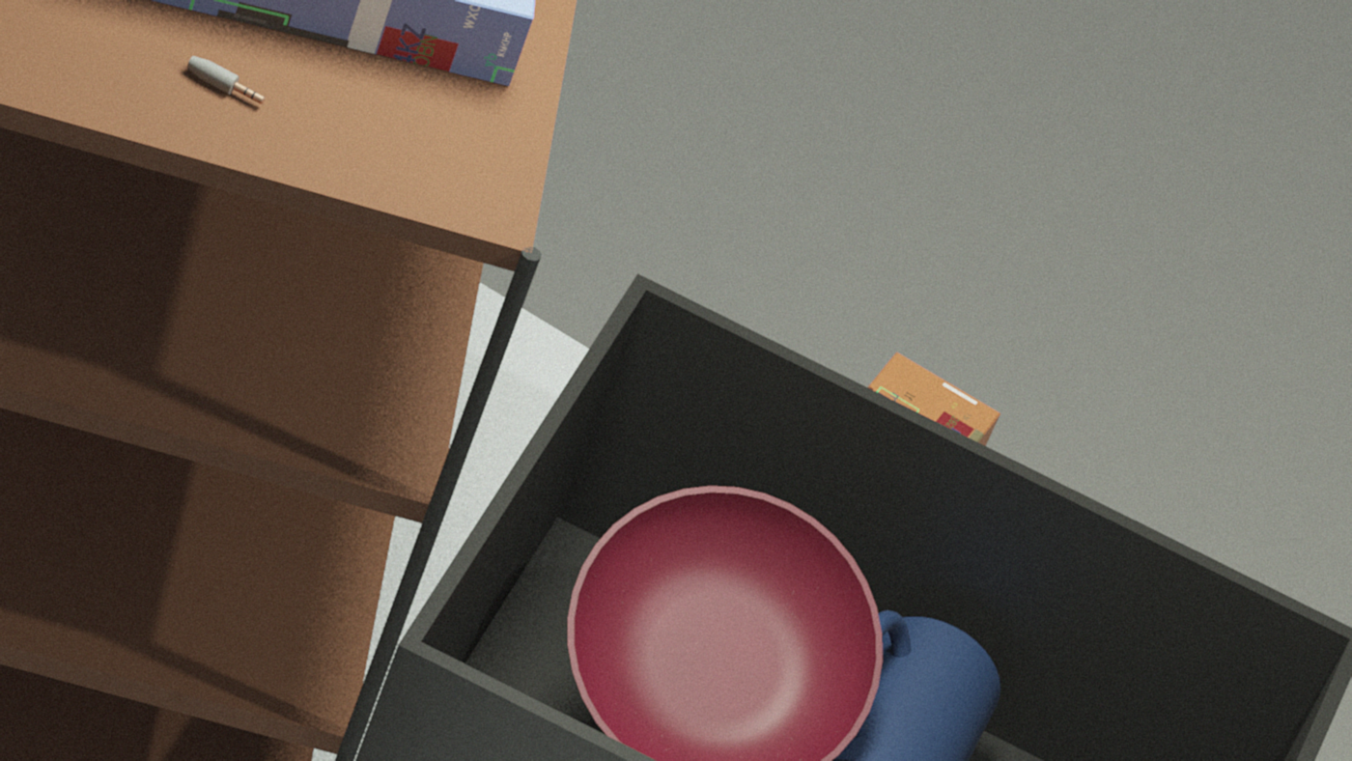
What is the distance between the camera and the plug at (221,78)? Round it. Use a full sentence.
The distance from the camera to the plug at (221,78) comes out to 2.3 m.
What is the distance between the camera and the mug at (926,694)? Round it. Use a full sentence.
The distance from the camera to the mug at (926,694) comes out to 2.8 m.
What is the distance between the camera and the spot at (1084,3)? Round it. Use a full sentence.
The distance from the camera to the spot at (1084,3) comes out to 4.8 m.
What is the distance between the camera and the bowl at (724,632)? Round it. Use a full sentence.
The distance from the camera to the bowl at (724,632) comes out to 2.7 m.
What is the distance between the camera and the spot at (799,577)? Round it. Use a full sentence.
The distance from the camera to the spot at (799,577) comes out to 2.7 m.
What is the distance between the camera and the spot at (671,604)? Round it. Use a full sentence.
The distance from the camera to the spot at (671,604) comes out to 2.7 m.
Compute the depth of the spot at (1327,749) in camera coordinates. Round it. Use a full sentence.
Seen from the camera, the spot at (1327,749) lies at a depth of 4.2 m.
Quick one: depth of the spot at (1204,753)? Round it. Use a full sentence.
From where the picture was taken, the spot at (1204,753) is about 2.8 m away.
